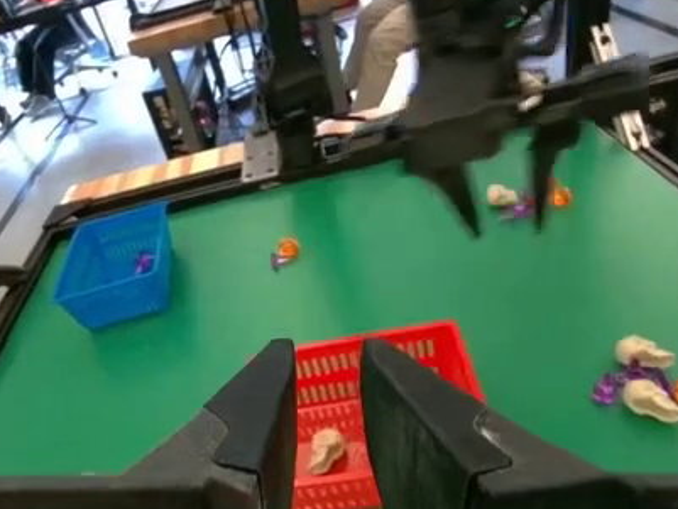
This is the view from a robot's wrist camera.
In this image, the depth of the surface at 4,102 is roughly 3.918m.
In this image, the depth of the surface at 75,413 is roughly 0.467m.
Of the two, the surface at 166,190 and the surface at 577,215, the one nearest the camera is the surface at 577,215.
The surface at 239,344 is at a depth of 0.504m.
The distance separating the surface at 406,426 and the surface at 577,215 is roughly 0.535m.
